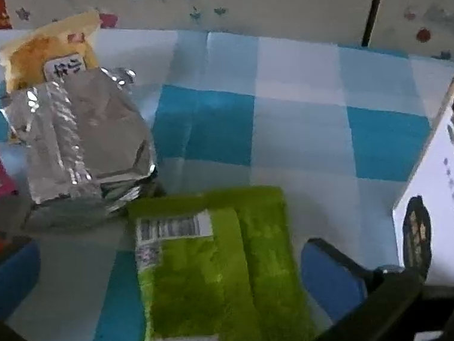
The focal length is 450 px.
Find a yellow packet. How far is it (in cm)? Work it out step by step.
Position in the image: (57, 50)
Opposite edges: (3, 68), (92, 39)
Span in the image = sqrt((92 - 3)^2 + (68 - 39)^2) = 94 px
Actual span: about 5.7 cm
Distance = focal length * actual span / span in the image = 450 * 5.7 / 94 = 27.3 cm
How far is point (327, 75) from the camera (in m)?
0.266
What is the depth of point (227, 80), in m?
0.264
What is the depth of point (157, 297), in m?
0.159
